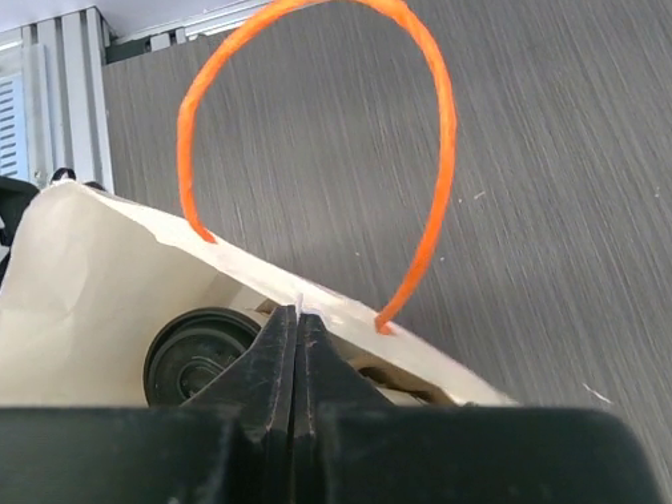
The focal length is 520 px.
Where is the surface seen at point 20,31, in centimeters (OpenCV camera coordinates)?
(-35.1, -24.6, 55.9)

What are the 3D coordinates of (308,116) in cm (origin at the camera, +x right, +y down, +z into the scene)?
(-2.8, -13.0, 50.4)

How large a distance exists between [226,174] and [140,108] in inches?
4.91

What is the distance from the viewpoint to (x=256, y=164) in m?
0.495

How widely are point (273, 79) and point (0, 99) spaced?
302mm

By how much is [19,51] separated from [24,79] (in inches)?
1.51

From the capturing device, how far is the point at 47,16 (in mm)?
558

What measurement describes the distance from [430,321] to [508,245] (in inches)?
3.70

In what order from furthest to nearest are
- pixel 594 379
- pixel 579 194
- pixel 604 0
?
1. pixel 604 0
2. pixel 579 194
3. pixel 594 379

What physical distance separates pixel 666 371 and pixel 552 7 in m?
0.343

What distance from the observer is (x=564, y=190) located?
46.1 cm

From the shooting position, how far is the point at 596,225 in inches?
17.73

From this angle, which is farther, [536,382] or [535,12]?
[535,12]

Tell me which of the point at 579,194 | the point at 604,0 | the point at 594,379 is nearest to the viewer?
the point at 594,379

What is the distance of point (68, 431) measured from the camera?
3.2cm

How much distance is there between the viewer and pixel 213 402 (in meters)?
0.080

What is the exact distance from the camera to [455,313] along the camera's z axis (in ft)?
1.450

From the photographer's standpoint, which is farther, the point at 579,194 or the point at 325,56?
the point at 325,56

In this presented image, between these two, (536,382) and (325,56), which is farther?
(325,56)

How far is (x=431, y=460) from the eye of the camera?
32 mm

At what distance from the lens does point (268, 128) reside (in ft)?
1.656

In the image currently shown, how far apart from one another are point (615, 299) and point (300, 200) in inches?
10.96

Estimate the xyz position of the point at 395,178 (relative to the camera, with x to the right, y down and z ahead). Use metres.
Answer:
(0.054, -0.066, 0.479)
